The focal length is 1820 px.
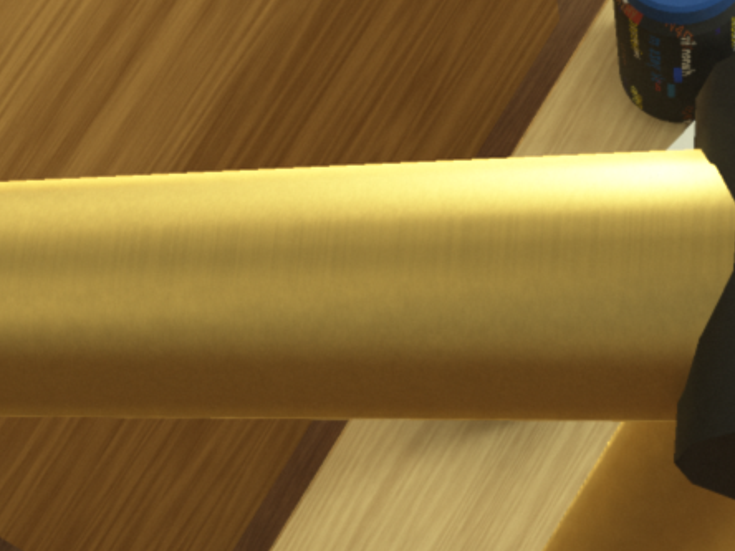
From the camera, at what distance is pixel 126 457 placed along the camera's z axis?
58.31 inches

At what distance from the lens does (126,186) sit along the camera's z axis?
0.29m

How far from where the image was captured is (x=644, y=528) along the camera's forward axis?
0.36 metres

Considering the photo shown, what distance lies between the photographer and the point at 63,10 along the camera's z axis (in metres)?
1.09

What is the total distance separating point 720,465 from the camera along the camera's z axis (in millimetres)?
255

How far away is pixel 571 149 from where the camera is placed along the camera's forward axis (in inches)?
36.53

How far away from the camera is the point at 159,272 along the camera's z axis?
0.912ft

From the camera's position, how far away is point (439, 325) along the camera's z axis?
0.863ft
